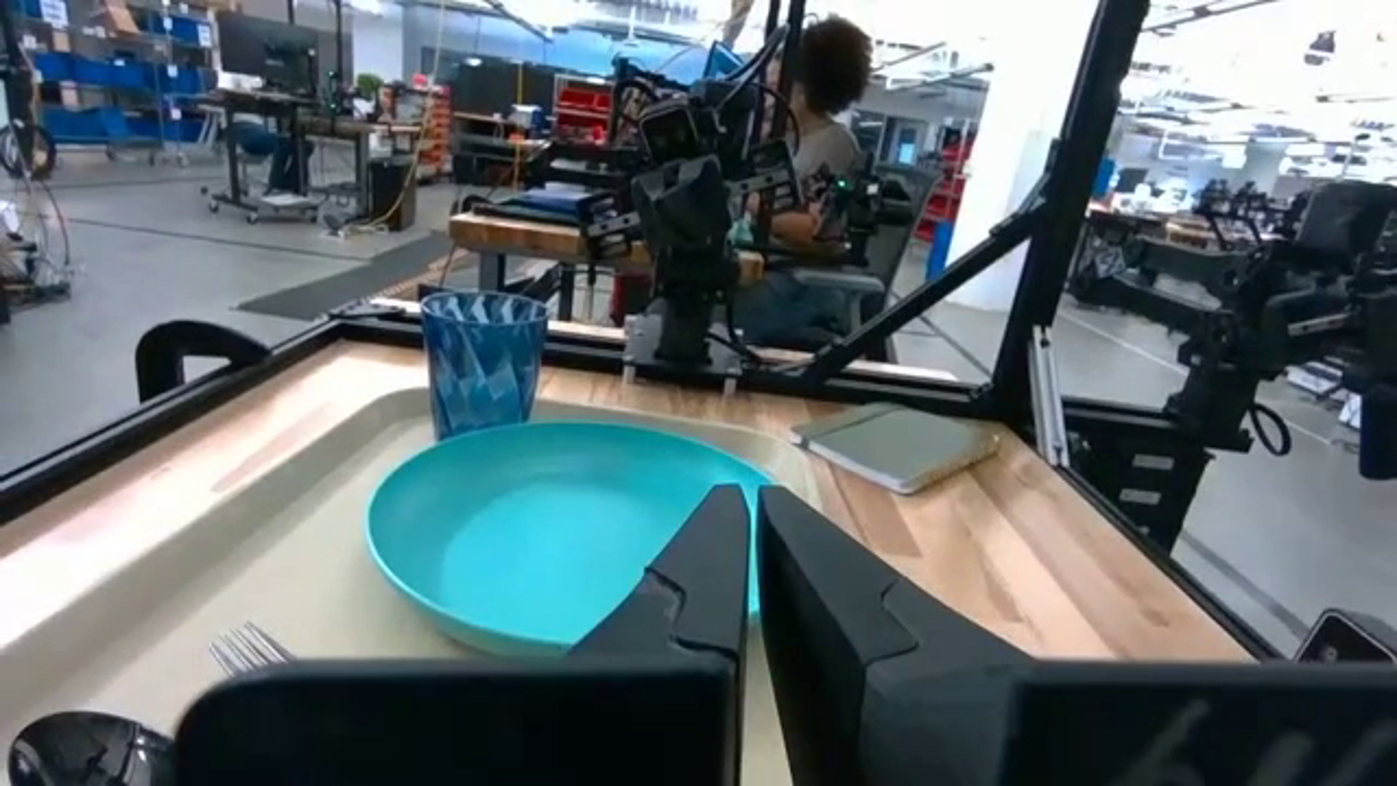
Operator: Before the grasp: does the cup fit within a 7 inches grip aperture? (yes/no)
Robot: Yes.
Operator: What's the as-the-crow-flies distance from the cup at column 483, row 326 to the spoon at column 79, row 749?
Robot: 11.6 inches.
Operator: Depth to the spoon, please.
Robot: 9.6 inches.
Operator: Tell me the distance between the camera and the cup.
Robot: 18.7 inches.
